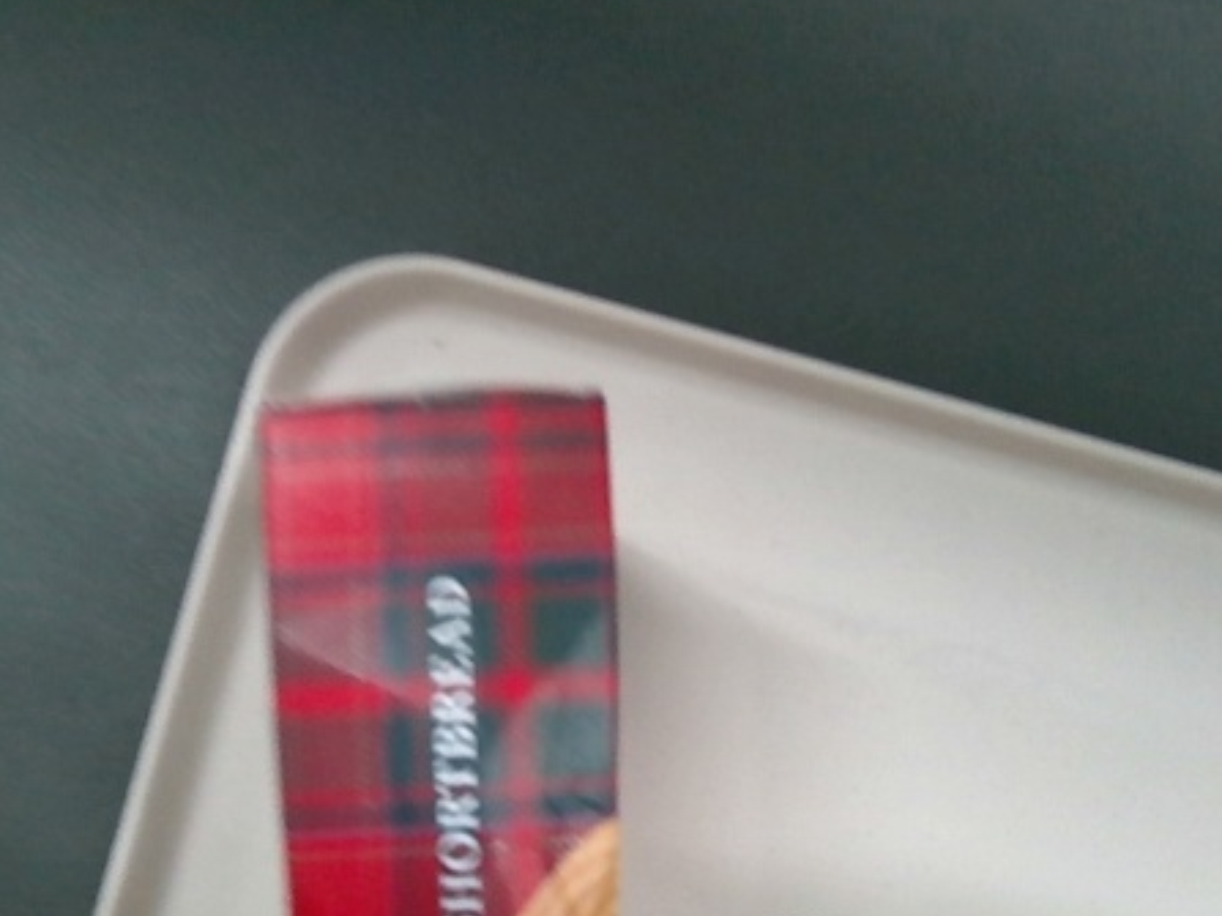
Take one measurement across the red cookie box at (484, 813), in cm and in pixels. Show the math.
True span ≈ 3.7 cm
Edge pixels: (284, 827), (616, 805)
Span in the image = √((616 − 284)² + (827 − 805)²) = 333 px
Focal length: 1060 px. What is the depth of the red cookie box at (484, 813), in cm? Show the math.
Distance = focal length × true span / span in the image = 1060 × 3.7 / 333 = 11.8 cm
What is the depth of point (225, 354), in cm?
22.5
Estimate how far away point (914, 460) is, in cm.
22.8
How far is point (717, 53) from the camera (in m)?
0.234
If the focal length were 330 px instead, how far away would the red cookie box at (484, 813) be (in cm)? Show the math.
Distance = focal length × true span / span in the image = 330 × 3.7 / 333 = 3.7 cm
